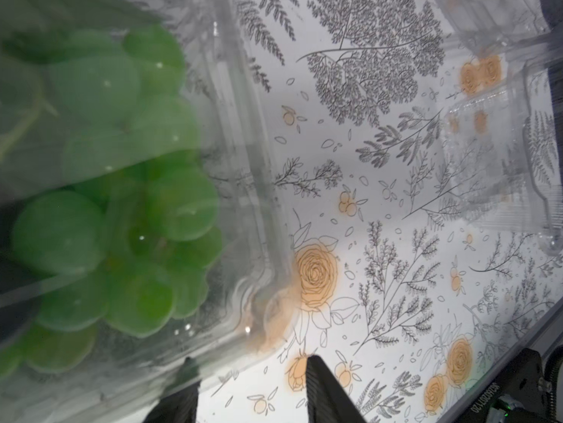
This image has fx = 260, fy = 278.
The separation between the fingertips and the container located at column 525, row 146 measures 15 inches.
